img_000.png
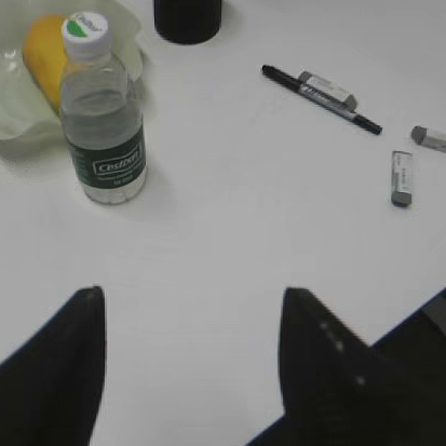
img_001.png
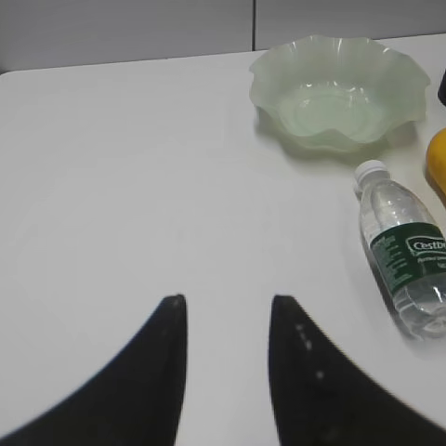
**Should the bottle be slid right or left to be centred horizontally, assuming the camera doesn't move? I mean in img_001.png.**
left

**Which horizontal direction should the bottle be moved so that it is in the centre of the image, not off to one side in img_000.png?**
right

